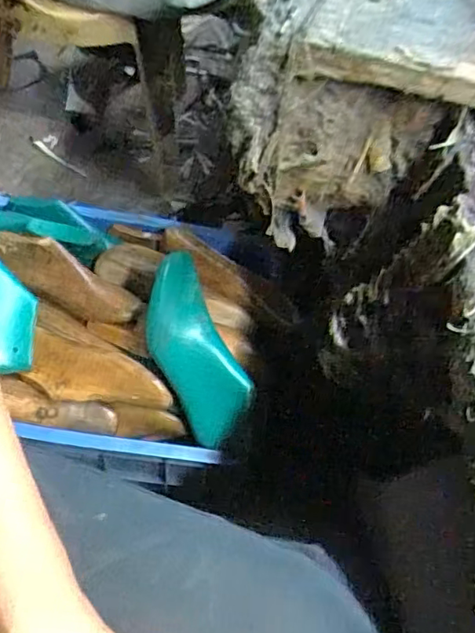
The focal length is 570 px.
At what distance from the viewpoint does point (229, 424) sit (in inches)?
26.66

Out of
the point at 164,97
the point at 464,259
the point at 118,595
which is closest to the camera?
the point at 118,595

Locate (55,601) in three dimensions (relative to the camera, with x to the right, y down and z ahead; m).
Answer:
(-0.089, 0.140, 0.267)

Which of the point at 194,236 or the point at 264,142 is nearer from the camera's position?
the point at 264,142

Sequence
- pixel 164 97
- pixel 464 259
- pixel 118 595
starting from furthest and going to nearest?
pixel 164 97 > pixel 464 259 > pixel 118 595

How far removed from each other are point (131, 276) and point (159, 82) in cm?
54.9

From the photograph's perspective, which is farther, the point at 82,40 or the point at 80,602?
the point at 82,40

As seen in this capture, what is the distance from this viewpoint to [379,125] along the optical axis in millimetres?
461

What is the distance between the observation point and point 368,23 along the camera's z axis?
0.42 meters

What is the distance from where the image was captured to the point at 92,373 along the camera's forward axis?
0.68 meters

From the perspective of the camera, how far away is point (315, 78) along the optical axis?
1.364 feet

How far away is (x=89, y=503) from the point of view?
35.2 cm

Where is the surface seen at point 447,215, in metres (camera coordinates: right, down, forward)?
(0.144, -0.069, 0.414)

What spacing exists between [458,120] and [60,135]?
1.03 m

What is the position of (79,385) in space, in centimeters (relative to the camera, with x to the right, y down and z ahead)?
(-19.2, 8.4, 67.9)

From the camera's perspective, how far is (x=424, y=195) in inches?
17.91

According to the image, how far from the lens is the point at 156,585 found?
32.3 centimetres

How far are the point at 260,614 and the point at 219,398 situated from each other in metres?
0.36

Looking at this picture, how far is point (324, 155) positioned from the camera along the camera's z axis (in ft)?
1.52

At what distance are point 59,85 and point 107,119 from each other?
0.15m

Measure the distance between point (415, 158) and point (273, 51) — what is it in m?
0.15

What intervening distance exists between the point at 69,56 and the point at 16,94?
158 mm

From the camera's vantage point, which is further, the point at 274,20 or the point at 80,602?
the point at 274,20
